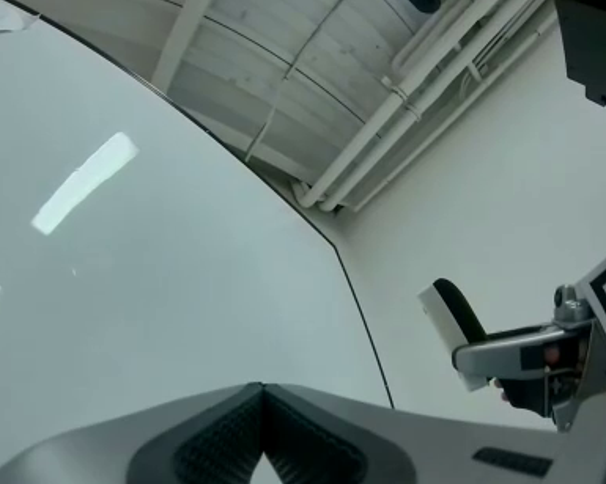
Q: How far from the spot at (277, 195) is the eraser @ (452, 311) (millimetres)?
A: Somewhere around 507 mm.
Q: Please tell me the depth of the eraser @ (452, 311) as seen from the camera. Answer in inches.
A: 8.4 in or so.
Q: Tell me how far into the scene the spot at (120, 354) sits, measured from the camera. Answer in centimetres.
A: 12.0 cm.
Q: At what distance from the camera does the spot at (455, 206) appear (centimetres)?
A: Roughly 147.1 cm from the viewpoint.
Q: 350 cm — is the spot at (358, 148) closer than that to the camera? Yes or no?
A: Yes.
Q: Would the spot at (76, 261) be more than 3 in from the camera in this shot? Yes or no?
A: Yes.
